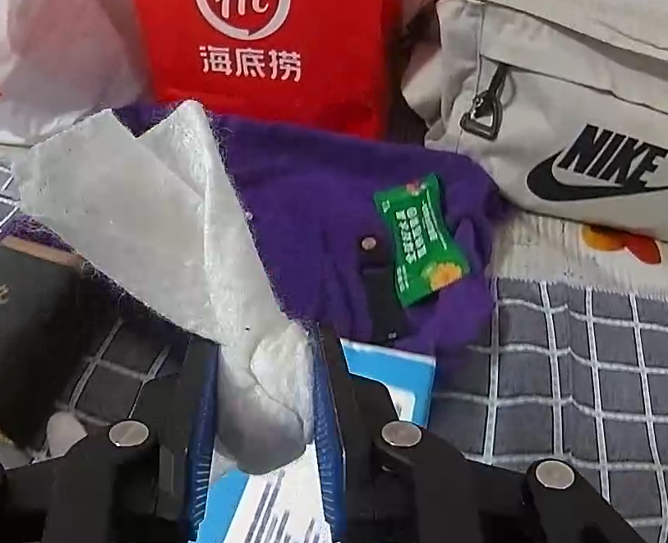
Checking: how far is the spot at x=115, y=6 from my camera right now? Approx. 50 cm
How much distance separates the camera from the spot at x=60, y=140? Approx. 10 cm
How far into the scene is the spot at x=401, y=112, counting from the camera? Approx. 46 cm
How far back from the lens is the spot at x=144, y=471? Approx. 7 cm
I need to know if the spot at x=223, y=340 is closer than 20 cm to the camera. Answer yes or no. Yes
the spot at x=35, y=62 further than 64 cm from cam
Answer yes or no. No
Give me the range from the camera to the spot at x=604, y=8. Approx. 35 cm
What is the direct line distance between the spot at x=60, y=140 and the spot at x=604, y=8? Approx. 43 cm
